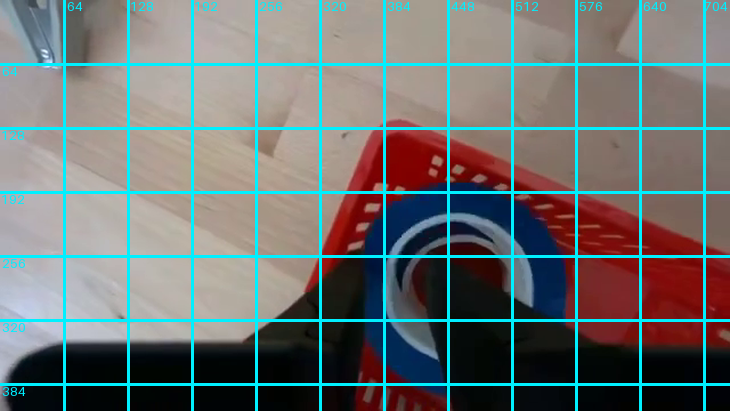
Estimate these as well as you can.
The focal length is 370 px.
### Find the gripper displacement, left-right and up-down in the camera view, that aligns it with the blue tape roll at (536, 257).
40 mm right, then 4 mm up

